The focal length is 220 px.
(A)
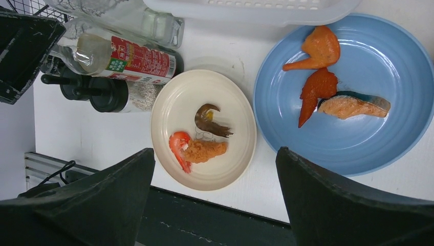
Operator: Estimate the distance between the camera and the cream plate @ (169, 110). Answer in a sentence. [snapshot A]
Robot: The estimated depth of the cream plate @ (169, 110) from the camera is 40.0 centimetres.
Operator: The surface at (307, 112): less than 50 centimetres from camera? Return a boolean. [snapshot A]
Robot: True
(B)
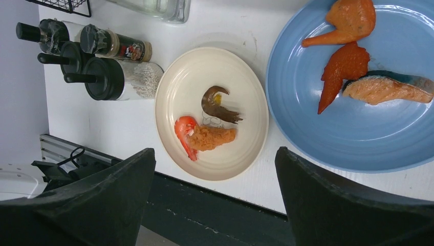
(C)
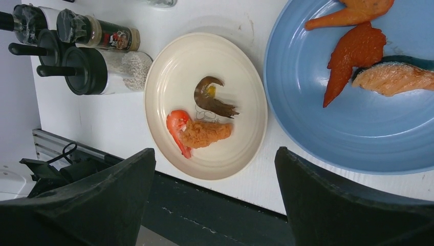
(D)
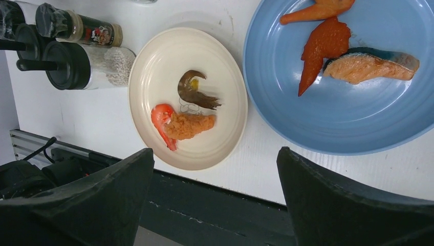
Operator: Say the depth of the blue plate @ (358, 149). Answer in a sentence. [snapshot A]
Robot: The distance between the lens and the blue plate @ (358, 149) is 28.1 centimetres.
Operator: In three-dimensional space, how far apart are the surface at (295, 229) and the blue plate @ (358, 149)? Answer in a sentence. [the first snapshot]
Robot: A string stretched from the surface at (295, 229) to the blue plate @ (358, 149) would measure 22.0 centimetres.
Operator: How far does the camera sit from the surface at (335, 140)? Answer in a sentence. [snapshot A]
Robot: The distance from the camera to the surface at (335, 140) is 29.3 centimetres.
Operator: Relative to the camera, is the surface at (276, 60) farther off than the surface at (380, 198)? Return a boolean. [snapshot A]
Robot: True
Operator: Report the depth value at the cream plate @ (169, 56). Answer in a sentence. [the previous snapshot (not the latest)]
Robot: The z-distance from the camera to the cream plate @ (169, 56) is 31.3 centimetres.
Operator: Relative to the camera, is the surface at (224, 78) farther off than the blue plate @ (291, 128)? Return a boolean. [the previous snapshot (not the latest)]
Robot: True
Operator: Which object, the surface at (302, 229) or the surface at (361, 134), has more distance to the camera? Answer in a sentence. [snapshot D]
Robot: Between the surface at (302, 229) and the surface at (361, 134), the more distant from the lens is the surface at (361, 134).
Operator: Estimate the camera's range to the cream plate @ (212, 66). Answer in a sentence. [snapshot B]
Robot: The distance between the lens and the cream plate @ (212, 66) is 33.0 centimetres.
